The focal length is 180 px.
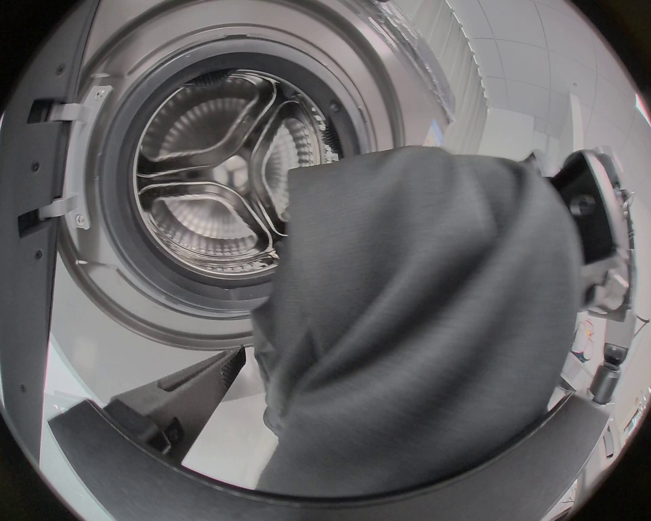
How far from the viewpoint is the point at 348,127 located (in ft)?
0.616

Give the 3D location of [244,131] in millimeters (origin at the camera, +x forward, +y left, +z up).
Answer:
(324, 186, 295)

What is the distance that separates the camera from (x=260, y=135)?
35.0 cm

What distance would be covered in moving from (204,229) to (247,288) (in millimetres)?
254

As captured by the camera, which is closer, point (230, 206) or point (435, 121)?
point (435, 121)

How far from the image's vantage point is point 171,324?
17.2 cm

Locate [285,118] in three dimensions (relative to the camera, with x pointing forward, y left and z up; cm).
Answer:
(37.4, 10.3, 36.7)

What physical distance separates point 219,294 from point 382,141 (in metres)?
0.314

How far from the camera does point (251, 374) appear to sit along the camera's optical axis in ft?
1.024

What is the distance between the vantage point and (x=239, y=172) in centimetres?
36.9

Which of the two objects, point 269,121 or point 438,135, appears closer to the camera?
point 438,135

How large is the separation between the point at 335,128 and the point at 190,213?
0.377 metres

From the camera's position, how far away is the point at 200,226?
38.0cm

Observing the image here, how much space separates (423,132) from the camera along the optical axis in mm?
237

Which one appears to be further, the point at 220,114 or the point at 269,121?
the point at 269,121

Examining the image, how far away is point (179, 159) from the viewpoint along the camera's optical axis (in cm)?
28.4

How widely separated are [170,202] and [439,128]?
0.603 m

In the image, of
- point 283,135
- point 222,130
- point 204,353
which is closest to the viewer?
point 204,353

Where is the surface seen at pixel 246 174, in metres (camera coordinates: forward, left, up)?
(0.379, 0.191, 0.207)

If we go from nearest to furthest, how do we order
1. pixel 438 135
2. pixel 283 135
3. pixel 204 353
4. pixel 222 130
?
pixel 204 353 < pixel 438 135 < pixel 222 130 < pixel 283 135

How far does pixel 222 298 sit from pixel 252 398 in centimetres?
32.9

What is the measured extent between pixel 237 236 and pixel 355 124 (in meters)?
0.402

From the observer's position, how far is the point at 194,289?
18.6 cm
